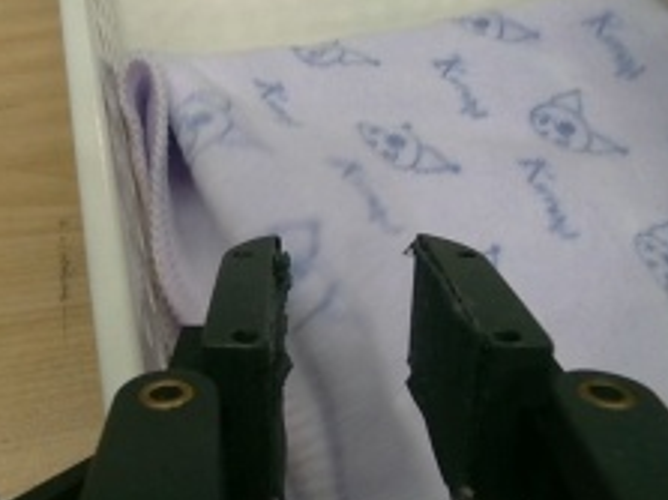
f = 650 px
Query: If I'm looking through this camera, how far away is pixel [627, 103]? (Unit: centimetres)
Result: About 21.1 cm from the camera.
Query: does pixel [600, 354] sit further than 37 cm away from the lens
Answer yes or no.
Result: no
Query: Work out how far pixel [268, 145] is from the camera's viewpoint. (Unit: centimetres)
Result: Around 16.6 cm.
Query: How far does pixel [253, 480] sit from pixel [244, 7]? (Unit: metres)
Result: I'd say 0.222 m.
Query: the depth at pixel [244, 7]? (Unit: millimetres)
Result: Close to 258 mm.
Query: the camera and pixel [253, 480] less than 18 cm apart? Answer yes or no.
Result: yes
